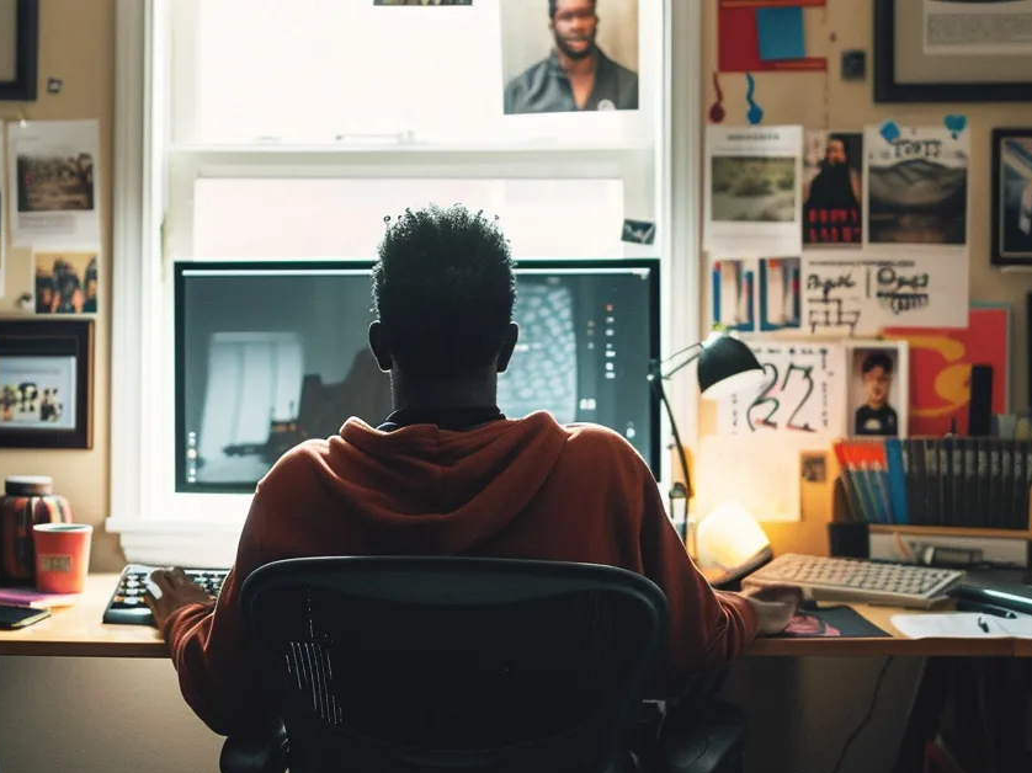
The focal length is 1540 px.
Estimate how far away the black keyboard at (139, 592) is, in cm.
226.4
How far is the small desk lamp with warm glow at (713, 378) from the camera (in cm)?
235.5
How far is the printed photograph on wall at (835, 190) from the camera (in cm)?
263.9
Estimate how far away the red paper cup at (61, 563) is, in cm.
240.6
